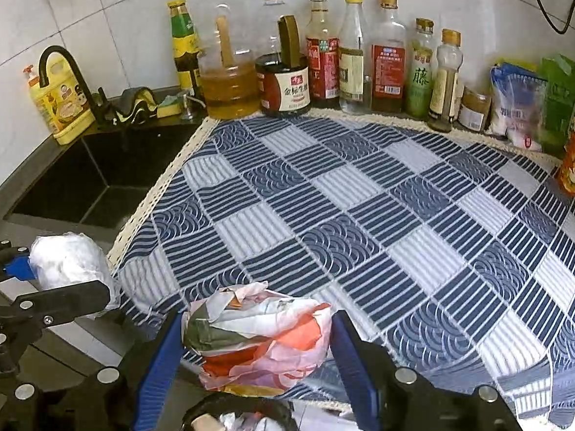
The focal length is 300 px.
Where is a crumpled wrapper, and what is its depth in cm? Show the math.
Pixel: (258, 340)
Edges: (181, 332), (329, 346)
Size in the image = √((329 − 181)² + (346 − 332)²) = 149 px
True size ≈ 5.4 cm
Depth = focal length × true size / size in the image = 300 × 5.4 / 149 = 10.9 cm
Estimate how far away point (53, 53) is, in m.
0.540
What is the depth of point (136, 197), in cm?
75.1
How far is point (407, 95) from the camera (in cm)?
47.4
